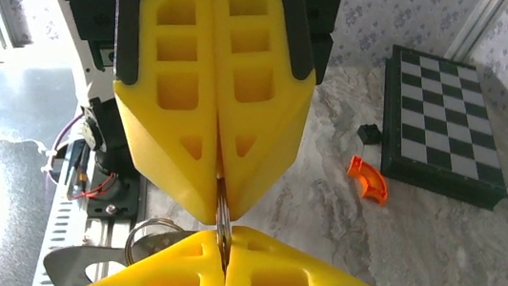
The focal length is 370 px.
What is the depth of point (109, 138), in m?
0.476
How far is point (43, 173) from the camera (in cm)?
55.9
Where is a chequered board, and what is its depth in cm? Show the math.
Position in the image: (444, 141)
Edge pixels: (385, 121), (490, 125)
Size in the image = √((490 − 385)² + (125 − 121)²) = 105 px
True size ≈ 19.5 cm
Distance from the camera = focal length × true size ÷ size in the image = 370 × 19.5 ÷ 105 = 68.7 cm
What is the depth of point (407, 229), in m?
0.552
